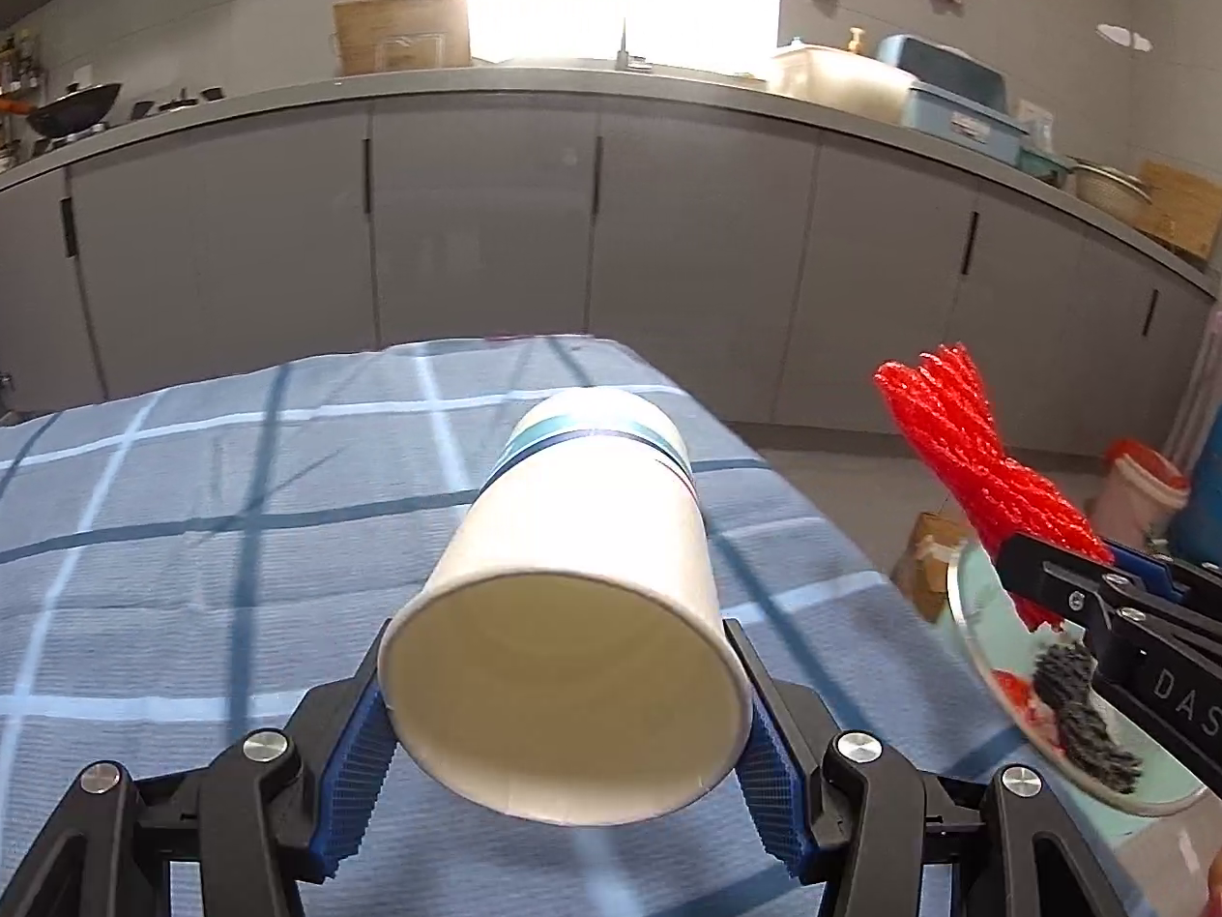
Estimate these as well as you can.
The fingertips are 68 mm off the work surface.
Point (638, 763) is 75 mm above the work surface.
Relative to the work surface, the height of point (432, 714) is 81 mm.
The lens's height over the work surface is 170 mm.
